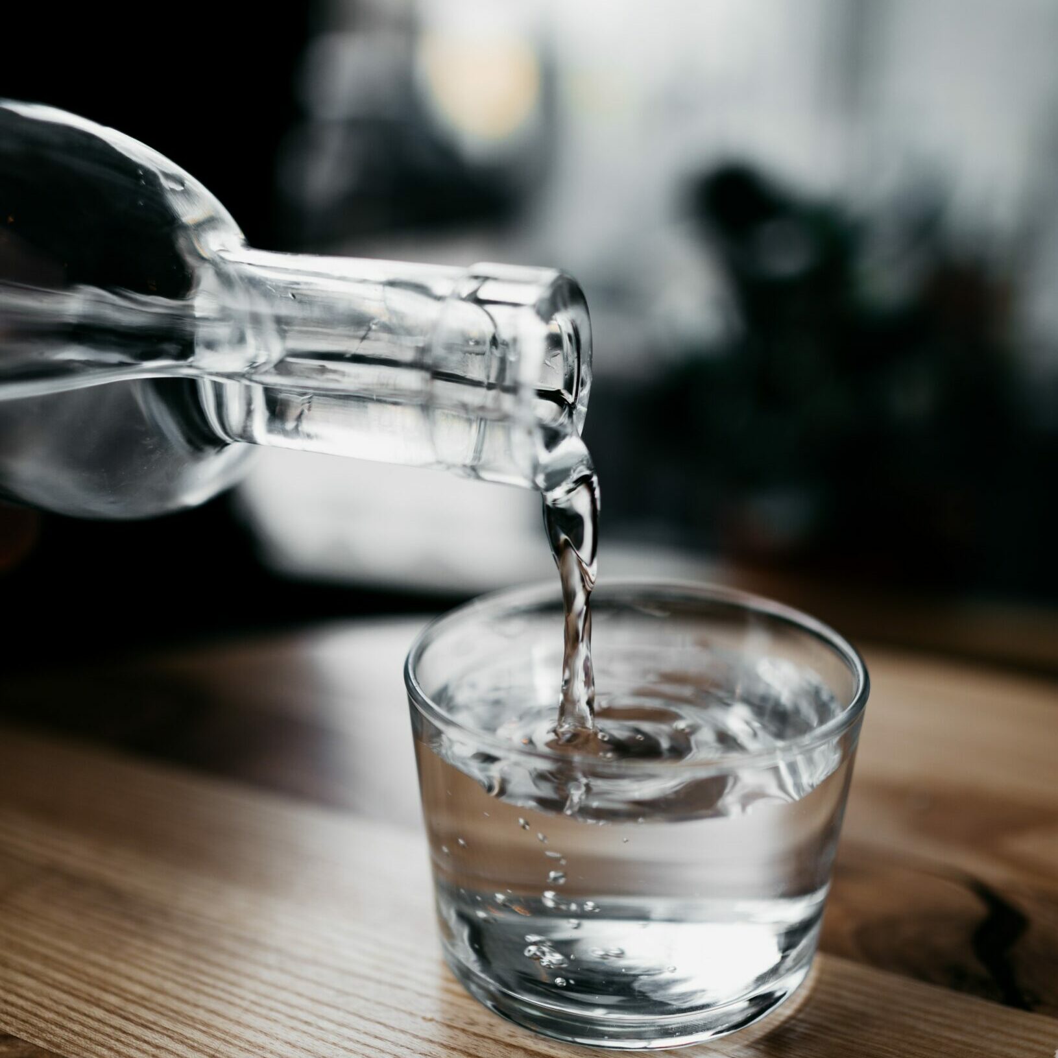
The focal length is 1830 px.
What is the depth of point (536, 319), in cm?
30.3
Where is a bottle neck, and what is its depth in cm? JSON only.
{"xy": [394, 359], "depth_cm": 31.1}
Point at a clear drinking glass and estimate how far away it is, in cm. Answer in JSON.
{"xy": [637, 814], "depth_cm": 30.3}
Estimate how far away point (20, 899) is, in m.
0.361
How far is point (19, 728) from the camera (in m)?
0.435
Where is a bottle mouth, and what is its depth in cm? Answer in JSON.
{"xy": [541, 336], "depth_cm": 30.5}
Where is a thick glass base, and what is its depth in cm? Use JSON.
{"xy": [622, 1021], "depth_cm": 31.6}
